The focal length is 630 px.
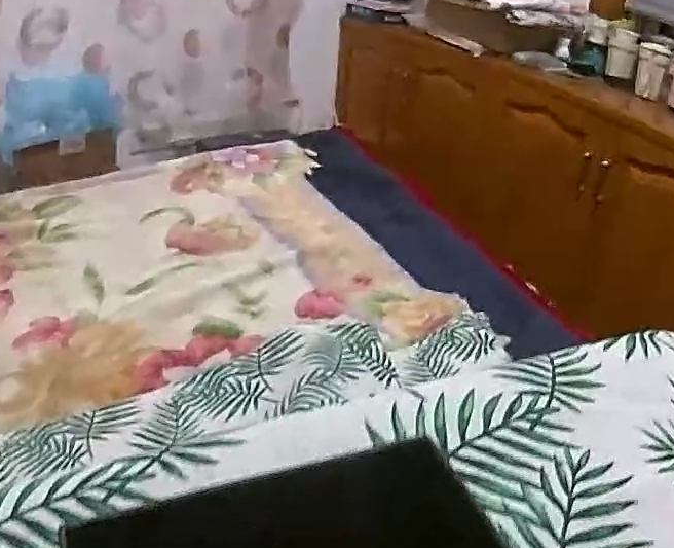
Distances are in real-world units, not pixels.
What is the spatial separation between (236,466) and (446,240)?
2.937 ft

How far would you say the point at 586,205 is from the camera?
143.2cm

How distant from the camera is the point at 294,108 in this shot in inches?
86.02

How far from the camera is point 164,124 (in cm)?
199.2

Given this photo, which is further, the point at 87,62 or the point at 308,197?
the point at 87,62

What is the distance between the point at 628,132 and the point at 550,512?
126.5cm

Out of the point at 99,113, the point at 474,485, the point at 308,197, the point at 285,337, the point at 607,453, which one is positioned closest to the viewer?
the point at 474,485

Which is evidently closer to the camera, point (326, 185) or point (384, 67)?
point (326, 185)

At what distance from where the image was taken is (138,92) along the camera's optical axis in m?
1.908

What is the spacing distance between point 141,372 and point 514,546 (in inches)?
22.88

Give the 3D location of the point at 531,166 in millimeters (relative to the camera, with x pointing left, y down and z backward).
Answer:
(-492, -294, -1564)

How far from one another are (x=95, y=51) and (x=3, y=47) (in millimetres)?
285

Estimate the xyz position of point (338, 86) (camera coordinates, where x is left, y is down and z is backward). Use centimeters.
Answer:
(-1.1, -69.6, -227.1)

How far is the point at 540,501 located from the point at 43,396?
1.973 feet

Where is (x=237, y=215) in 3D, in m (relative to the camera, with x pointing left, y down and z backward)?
(0.176, -0.109, -1.139)

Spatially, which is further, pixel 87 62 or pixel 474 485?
pixel 87 62

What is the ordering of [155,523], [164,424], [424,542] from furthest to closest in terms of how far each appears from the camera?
[164,424] > [424,542] > [155,523]

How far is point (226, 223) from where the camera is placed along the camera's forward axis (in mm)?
1110

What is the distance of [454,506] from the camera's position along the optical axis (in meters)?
0.196

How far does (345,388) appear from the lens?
0.635 meters

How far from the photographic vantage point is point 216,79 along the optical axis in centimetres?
200.7

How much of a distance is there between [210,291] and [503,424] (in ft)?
2.193

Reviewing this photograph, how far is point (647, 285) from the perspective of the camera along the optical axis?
1.311m
